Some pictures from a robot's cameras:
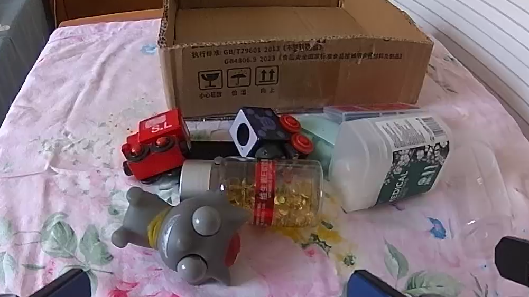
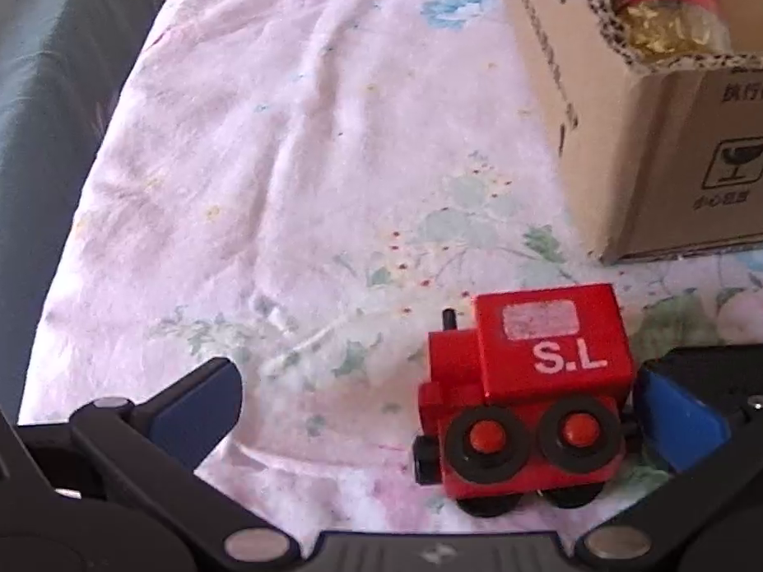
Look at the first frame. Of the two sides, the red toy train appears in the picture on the left.
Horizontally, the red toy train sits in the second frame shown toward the right.
